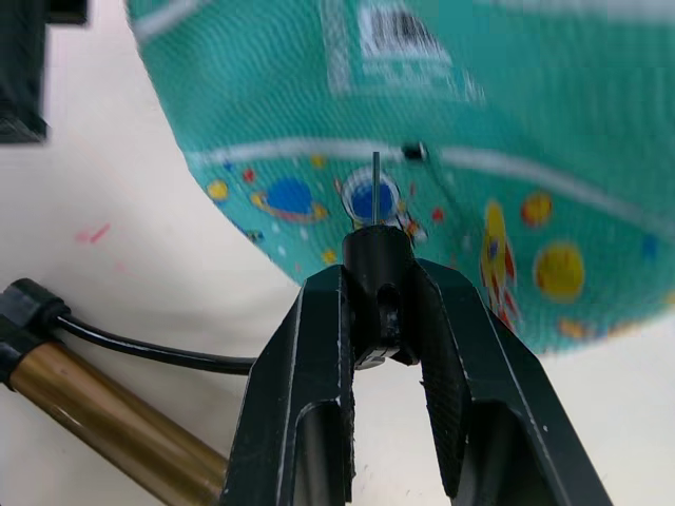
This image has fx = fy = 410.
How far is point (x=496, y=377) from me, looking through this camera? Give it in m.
0.062 m
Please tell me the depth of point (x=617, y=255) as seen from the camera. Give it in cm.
7.6 cm
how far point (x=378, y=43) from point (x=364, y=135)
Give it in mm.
26 mm
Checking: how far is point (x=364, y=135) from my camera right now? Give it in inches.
5.0 in
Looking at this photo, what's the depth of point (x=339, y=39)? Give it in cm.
11.7 cm
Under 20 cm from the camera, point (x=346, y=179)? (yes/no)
yes
